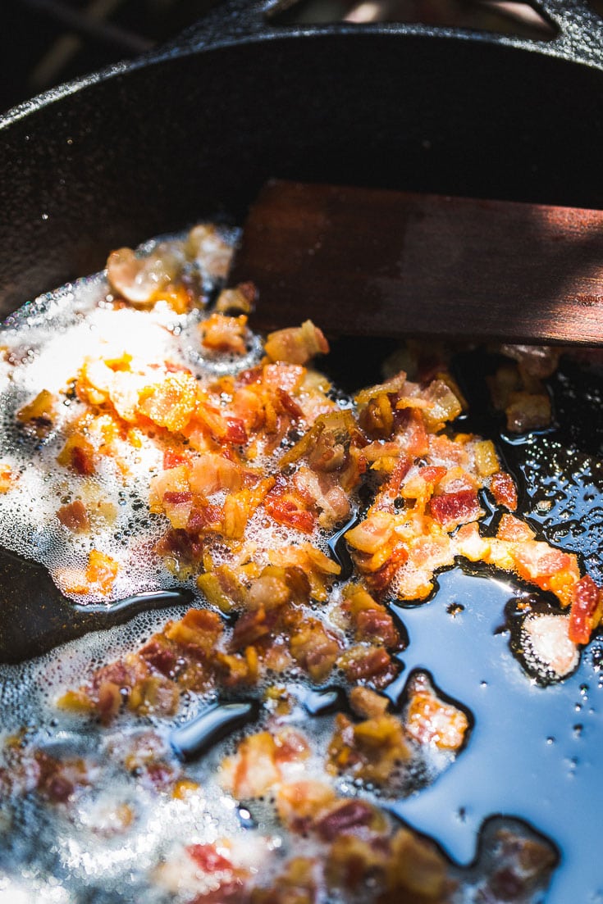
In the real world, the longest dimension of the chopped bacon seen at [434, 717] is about 20 mm.
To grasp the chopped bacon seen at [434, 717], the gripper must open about 13 mm.
